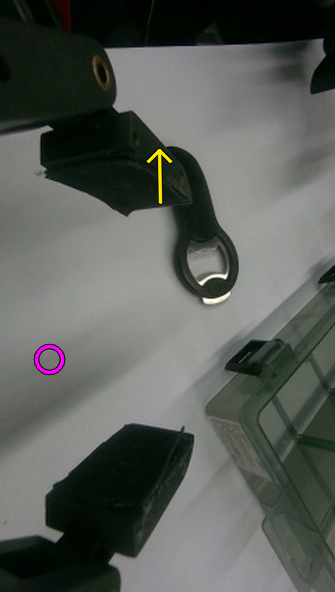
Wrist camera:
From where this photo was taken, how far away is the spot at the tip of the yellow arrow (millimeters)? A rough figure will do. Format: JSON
{"value_mm": 78}

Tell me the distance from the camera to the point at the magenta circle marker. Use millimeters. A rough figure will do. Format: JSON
{"value_mm": 134}

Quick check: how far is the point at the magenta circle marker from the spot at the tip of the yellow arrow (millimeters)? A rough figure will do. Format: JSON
{"value_mm": 100}

